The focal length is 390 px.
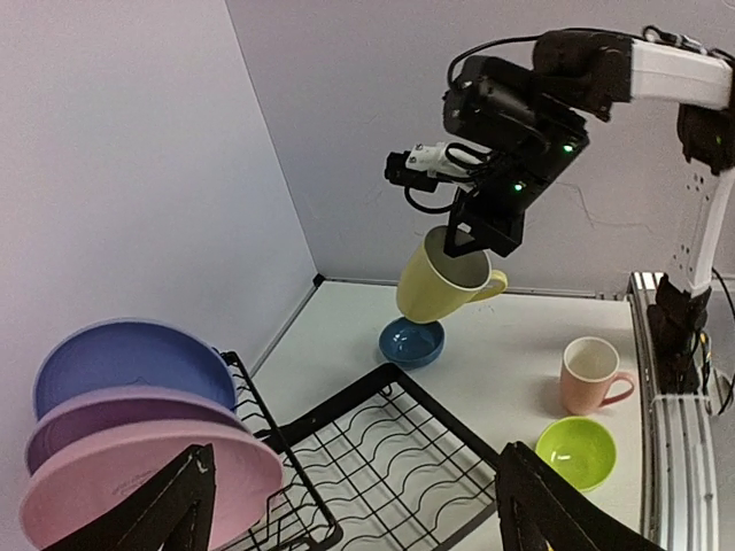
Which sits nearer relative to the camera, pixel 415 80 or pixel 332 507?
pixel 332 507

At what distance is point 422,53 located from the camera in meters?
0.595

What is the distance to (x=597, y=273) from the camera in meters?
0.693

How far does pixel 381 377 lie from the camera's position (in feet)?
1.999

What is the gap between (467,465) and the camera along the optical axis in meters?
0.476

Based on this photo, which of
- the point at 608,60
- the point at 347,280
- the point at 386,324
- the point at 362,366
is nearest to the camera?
the point at 608,60

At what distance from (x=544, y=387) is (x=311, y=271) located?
2.040ft

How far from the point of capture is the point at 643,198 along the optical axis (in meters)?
0.570

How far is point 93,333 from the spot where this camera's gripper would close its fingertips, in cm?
26.5

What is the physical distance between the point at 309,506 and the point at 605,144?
2.423ft

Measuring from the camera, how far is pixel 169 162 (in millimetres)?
587

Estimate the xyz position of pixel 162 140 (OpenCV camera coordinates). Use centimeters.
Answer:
(-32.2, -21.2, 57.0)

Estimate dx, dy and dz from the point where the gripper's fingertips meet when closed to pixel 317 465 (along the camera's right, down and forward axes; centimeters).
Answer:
(-5.8, 24.0, 43.5)

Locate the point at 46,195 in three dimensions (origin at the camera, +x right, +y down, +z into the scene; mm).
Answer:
(-414, -97, 401)

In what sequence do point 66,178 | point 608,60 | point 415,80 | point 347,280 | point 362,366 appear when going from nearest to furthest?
1. point 608,60
2. point 66,178
3. point 415,80
4. point 362,366
5. point 347,280

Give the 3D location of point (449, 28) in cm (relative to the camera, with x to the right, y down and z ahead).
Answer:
(15.3, -39.7, 55.0)

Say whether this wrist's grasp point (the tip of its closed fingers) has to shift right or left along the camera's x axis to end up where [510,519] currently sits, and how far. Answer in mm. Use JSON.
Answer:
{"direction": "right", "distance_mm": 40}

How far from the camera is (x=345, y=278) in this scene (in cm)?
97.5

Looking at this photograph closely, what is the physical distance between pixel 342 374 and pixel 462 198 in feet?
1.481

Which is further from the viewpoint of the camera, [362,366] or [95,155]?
[362,366]

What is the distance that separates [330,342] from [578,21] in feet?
2.428

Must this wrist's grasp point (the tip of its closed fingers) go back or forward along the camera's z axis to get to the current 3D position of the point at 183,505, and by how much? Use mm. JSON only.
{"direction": "back", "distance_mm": 20}

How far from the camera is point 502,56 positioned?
1.791 ft

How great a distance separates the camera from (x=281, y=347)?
2.621 feet

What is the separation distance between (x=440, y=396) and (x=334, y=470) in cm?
20.7

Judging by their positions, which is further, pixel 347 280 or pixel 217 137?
pixel 347 280

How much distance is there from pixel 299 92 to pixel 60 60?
18.06 inches
